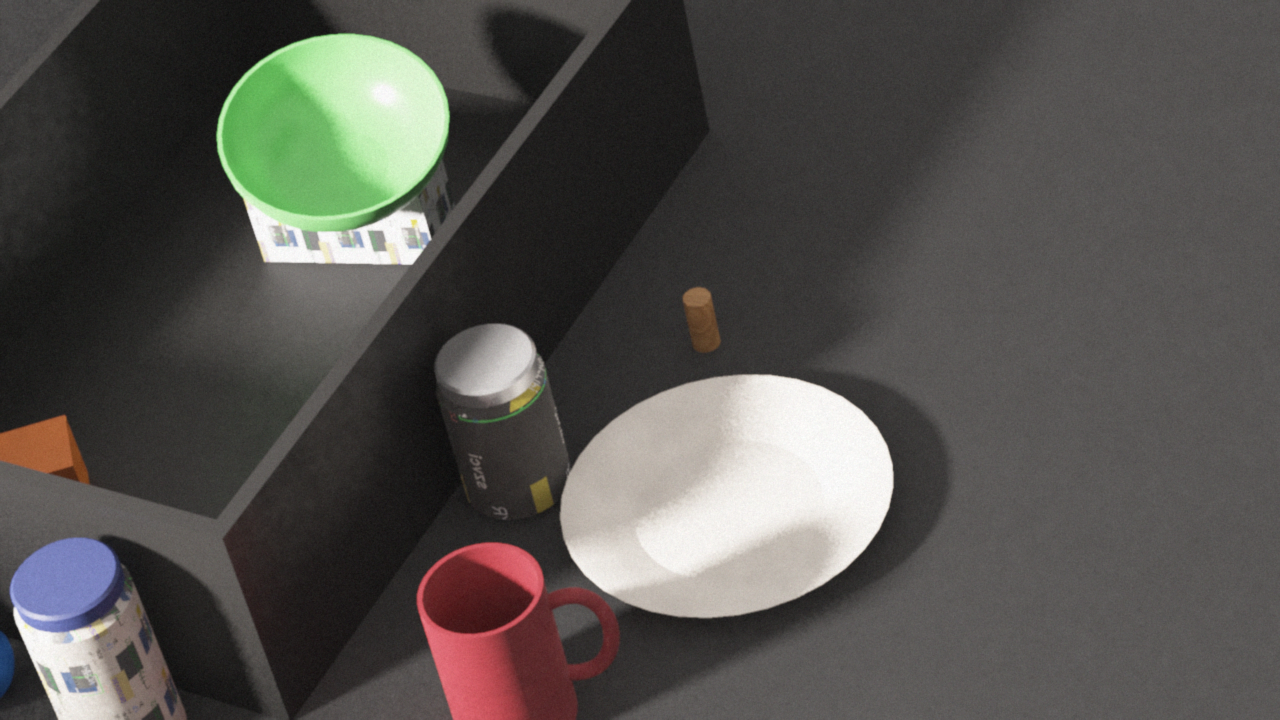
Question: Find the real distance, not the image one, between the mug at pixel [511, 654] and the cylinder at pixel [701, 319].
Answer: 1.2 feet.

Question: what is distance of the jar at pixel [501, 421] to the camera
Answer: 7.0 feet.

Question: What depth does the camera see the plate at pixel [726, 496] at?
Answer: 7.2 feet.

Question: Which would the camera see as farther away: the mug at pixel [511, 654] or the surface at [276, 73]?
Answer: The surface at [276, 73].

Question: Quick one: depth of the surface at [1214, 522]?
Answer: 6.9 feet.

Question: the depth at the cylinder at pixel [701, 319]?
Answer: 7.5 feet.

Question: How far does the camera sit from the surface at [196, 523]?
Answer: 6.6 feet.

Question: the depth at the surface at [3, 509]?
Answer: 6.9 feet.

